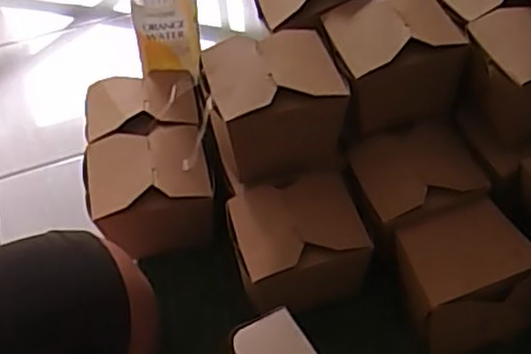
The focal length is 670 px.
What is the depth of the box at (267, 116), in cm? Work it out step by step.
Edge pixels: (278, 32), (278, 179)
Physical span ≈ 12.0 cm
Span in pixels = 179 − 32 = 147 px
Depth = focal length × physical span ÷ span in pixels = 670 × 12.0 ÷ 147 = 54.7 cm
